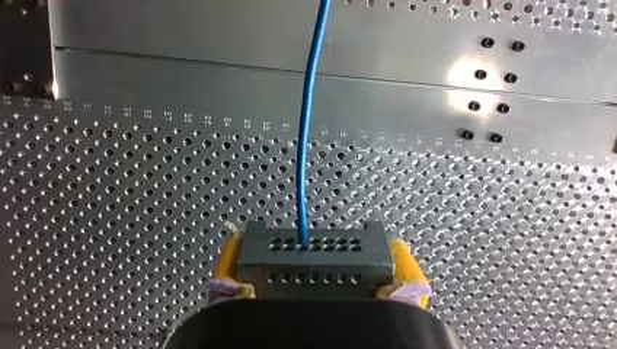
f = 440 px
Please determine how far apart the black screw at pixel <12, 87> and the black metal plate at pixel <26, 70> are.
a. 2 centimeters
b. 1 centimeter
a. 2 centimeters
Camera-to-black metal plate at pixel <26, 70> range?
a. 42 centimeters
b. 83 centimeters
a. 42 centimeters
